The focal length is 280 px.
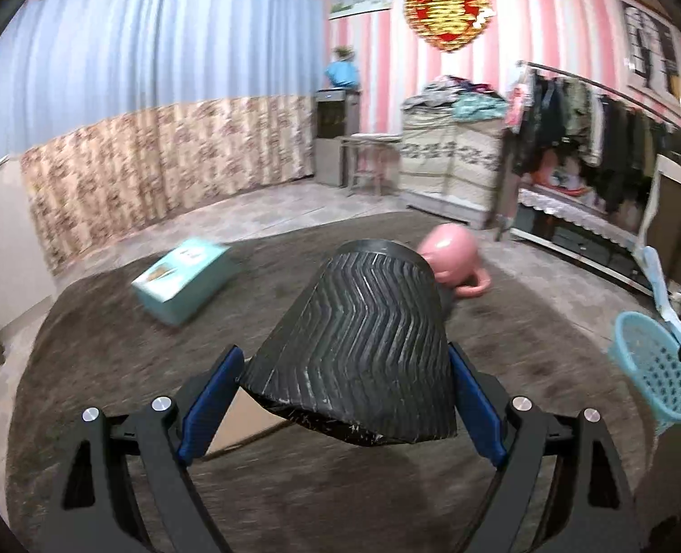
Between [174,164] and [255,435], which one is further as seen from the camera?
[174,164]

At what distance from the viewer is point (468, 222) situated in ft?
6.259

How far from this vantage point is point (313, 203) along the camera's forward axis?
2265mm

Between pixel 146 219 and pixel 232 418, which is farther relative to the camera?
pixel 146 219

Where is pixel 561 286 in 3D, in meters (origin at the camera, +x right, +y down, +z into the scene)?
(1.311, 0.065, 1.265)

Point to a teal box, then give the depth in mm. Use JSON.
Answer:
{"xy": [183, 285], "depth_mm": 271}

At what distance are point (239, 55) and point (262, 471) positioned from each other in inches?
108.70

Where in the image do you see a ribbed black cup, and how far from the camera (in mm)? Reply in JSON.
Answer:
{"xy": [363, 343], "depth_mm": 88}

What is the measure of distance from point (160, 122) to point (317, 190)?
1.608 m

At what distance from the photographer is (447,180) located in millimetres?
1859

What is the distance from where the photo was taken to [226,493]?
5.45 inches

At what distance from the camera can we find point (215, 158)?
2.130m

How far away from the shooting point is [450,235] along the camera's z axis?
332mm

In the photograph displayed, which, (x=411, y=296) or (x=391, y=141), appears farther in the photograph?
(x=391, y=141)

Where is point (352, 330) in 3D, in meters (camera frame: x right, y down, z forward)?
(0.004, 0.018, 0.091)

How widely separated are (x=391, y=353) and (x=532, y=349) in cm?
26.6

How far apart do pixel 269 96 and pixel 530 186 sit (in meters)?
2.404

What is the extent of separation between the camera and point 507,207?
1875 millimetres

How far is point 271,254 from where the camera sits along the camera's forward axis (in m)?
0.395
